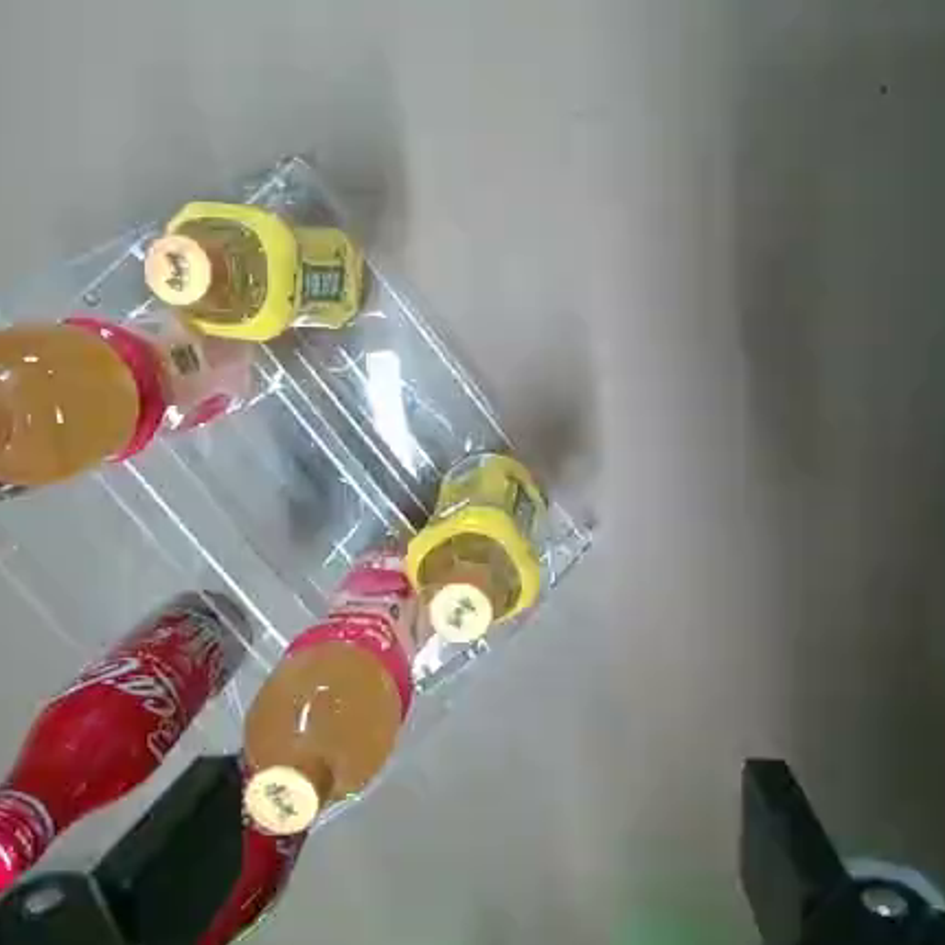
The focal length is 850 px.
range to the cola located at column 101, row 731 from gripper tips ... 0.247 m
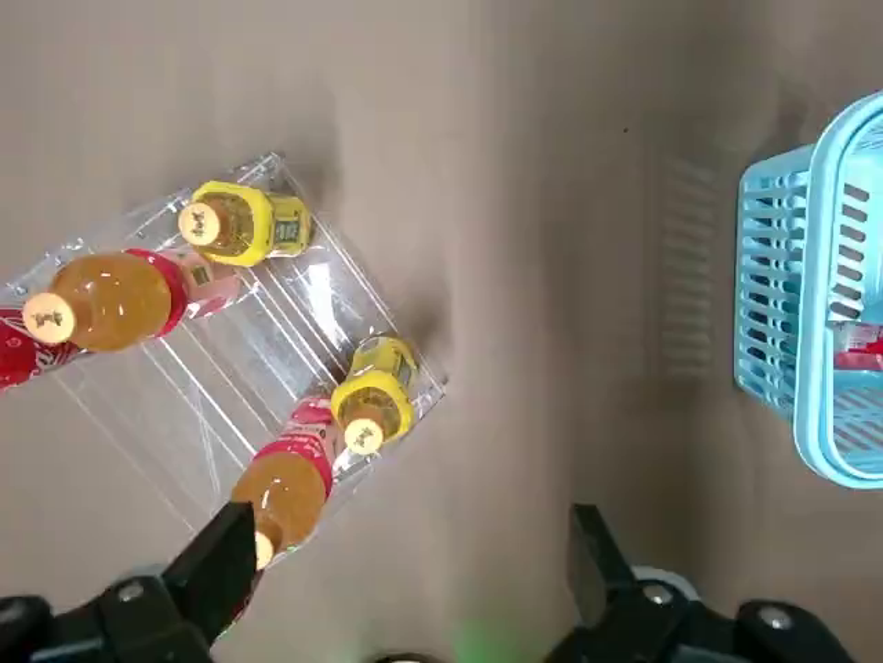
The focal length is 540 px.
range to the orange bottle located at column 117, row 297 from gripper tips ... 0.274 m
